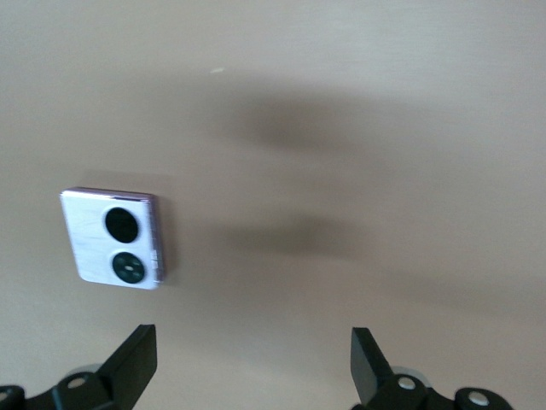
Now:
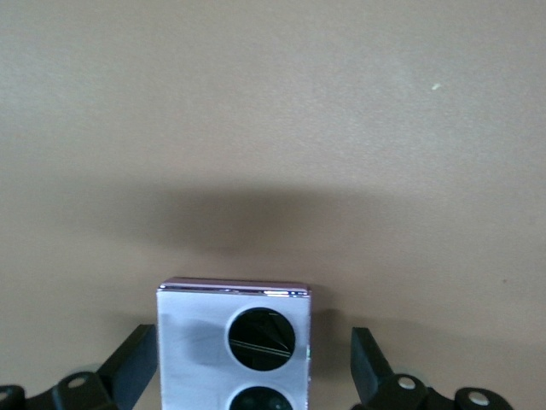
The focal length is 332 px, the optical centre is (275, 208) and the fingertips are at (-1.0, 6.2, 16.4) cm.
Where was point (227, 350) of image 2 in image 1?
[104, 230]
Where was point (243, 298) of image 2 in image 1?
[108, 201]
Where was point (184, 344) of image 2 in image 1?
[81, 225]
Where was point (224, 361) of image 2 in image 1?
[104, 237]
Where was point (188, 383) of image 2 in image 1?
[87, 248]
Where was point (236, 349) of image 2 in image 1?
[109, 230]
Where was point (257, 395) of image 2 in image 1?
[124, 256]
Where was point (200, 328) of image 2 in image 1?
[88, 217]
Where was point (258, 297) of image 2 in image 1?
[117, 201]
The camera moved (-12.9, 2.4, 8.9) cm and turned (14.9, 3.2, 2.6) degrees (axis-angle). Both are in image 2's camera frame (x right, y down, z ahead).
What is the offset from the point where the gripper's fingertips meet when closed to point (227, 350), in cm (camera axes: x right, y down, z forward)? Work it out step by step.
In image 1: (104, 230)
Lens distortion: small
With the camera's turn undone = (104, 230) rotated by (-14.9, -3.2, -2.6) degrees = (72, 332)
Parallax in x = 72 − 227 = -155 px
Pixels from centre = 72 − 275 = -203 px
Depth = (focal length × move right − pixels from centre × move ahead) ÷ parallax = (332 × (-12.9) − (-203) × 8.9) ÷ (-155) = (-4282.8 − (-1806.7)) ÷ (-155) = -2476.1 ÷ (-155) = 16.0 cm
Right of the camera = (x − centre x) × depth ÷ focal length = (227 − 275) × 16.0 ÷ 332 = -2.3 cm
Down from the camera = (y − centre y) × depth ÷ focal length = (350 − 208) × 16.0 ÷ 332 = 6.8 cm
From the fingertips = (right, down, depth) − fingertips = (-2.3, 6.8, 16.0) − (-1.0, 6.2, 16.4) = (-1.3, 0.6, -0.4) cm
Would the fingertips close on that exact spot? yes
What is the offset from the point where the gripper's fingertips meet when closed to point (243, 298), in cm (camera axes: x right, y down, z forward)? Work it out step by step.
In image 1: (108, 201)
Lens distortion: small
With the camera's turn undone = (108, 201) rotated by (-14.9, -3.2, -2.6) degrees = (80, 299)
Parallax in x = 80 − 243 = -163 px
Pixels from centre = 80 − 275 = -195 px
Depth = (focal length × move right − pixels from centre × move ahead) ÷ parallax = (332 × (-12.9) − (-195) × 8.9) ÷ (-163) = (-4282.8 − (-1735.5)) ÷ (-163) = -2547.3 ÷ (-163) = 15.6 cm
Right of the camera = (x − centre x) × depth ÷ focal length = (243 − 275) × 15.6 ÷ 332 = -1.5 cm
Down from the camera = (y − centre y) × depth ÷ focal length = (298 − 208) × 15.6 ÷ 332 = 4.2 cm
From the fingertips = (right, down, depth) − fingertips = (-1.5, 4.2, 15.6) − (-1.0, 6.2, 16.4) = (-0.5, -2.0, -0.8) cm
Would the fingertips close on that exact spot? no
